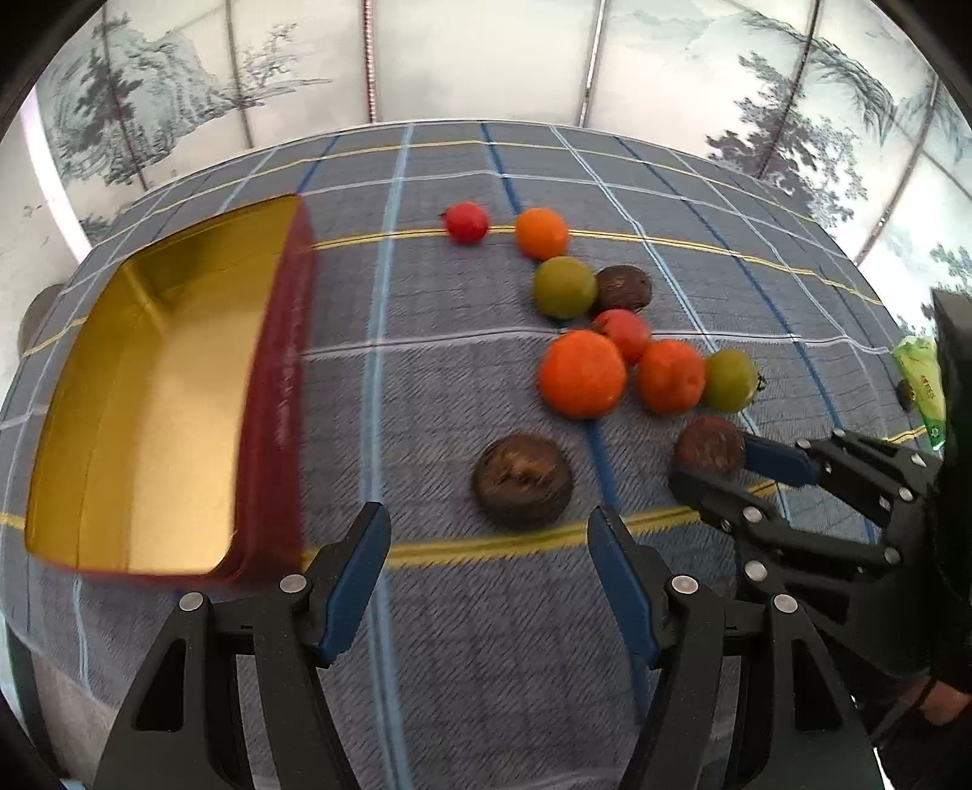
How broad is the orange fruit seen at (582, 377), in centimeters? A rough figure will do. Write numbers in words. Four centimetres.
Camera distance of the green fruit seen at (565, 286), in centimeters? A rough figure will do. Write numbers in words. Nineteen centimetres.
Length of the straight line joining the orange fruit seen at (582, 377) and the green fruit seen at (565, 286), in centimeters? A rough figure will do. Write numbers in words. Six centimetres.
